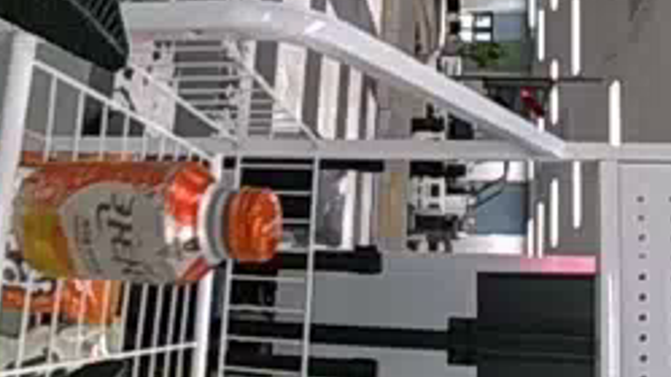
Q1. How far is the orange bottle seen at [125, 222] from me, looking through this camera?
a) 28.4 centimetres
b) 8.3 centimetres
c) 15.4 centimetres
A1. a)

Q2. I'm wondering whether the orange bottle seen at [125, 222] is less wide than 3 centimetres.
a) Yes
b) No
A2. b)

